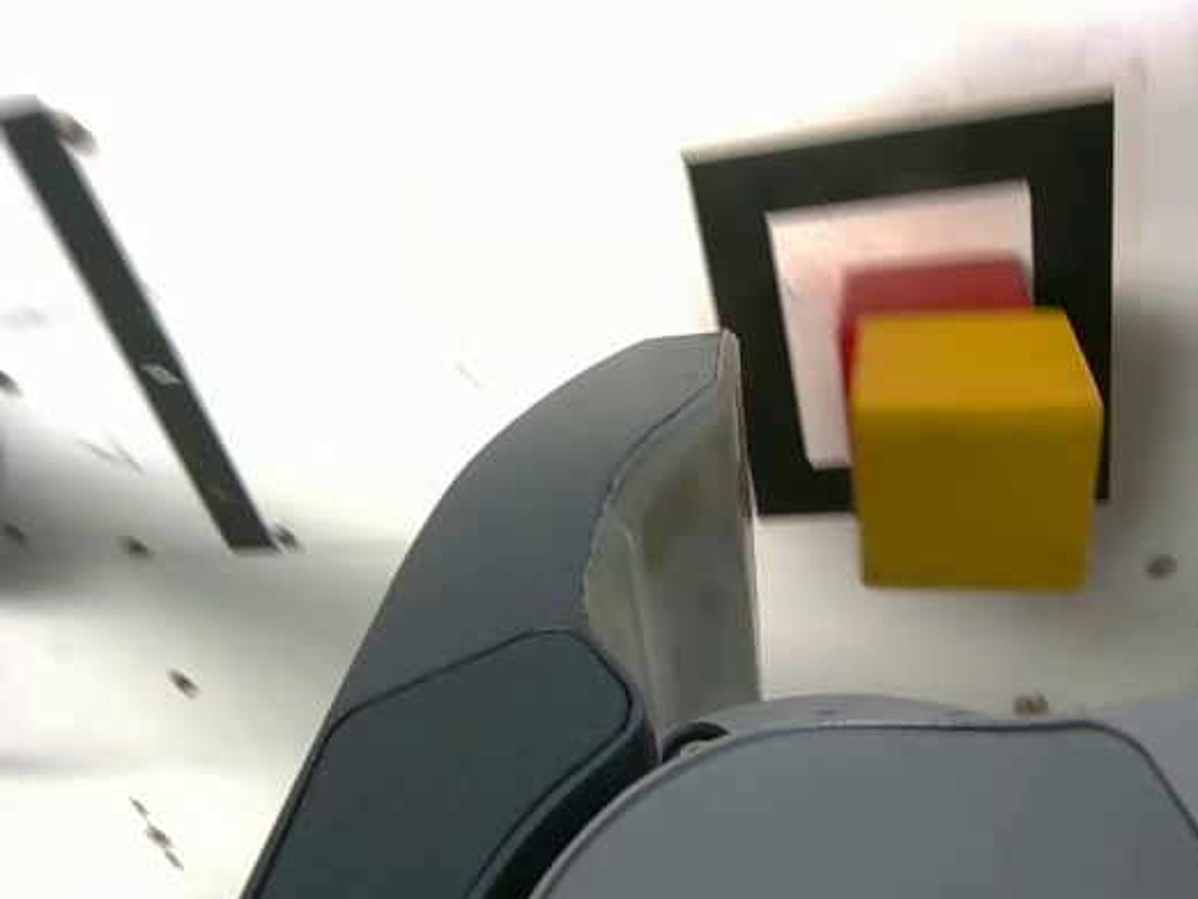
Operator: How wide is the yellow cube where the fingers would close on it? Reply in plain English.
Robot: Approximately 42 millimetres.
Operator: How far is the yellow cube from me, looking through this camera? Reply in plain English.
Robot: That's 158 millimetres.
